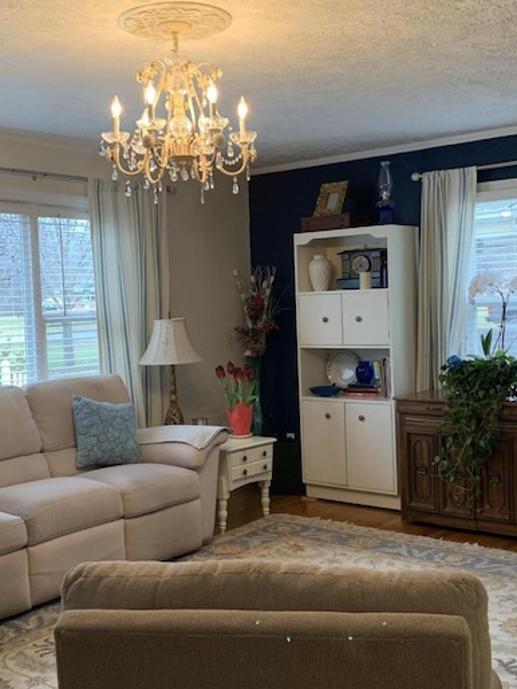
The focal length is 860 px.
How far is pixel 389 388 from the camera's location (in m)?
5.87

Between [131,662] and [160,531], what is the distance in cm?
333

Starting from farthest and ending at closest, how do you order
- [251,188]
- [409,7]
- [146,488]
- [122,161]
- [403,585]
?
[251,188], [122,161], [146,488], [409,7], [403,585]

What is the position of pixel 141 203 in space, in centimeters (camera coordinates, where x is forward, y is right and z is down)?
(587, -79, -96)

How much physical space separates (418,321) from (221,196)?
72.9 inches

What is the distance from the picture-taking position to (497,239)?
18.6 feet

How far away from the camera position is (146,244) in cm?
586

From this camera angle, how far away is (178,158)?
3301mm

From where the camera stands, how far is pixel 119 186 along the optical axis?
5.77 metres

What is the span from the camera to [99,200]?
18.4ft

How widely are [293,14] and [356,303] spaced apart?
298 cm

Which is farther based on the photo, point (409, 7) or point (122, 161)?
point (122, 161)

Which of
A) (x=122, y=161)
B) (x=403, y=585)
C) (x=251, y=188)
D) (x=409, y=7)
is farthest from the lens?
(x=251, y=188)

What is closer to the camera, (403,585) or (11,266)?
(403,585)

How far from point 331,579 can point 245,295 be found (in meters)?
5.33

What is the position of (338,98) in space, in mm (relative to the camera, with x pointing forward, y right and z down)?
(4507, 413, -1273)

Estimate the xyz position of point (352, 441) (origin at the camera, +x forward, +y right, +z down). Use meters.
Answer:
(5.95, 0.65, 0.67)

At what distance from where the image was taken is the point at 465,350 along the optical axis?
579 cm

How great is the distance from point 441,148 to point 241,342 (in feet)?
6.98

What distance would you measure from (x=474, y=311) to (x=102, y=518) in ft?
9.38

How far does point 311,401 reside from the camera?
6172mm

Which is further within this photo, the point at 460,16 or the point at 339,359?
the point at 339,359

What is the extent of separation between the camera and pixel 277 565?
1.54 meters
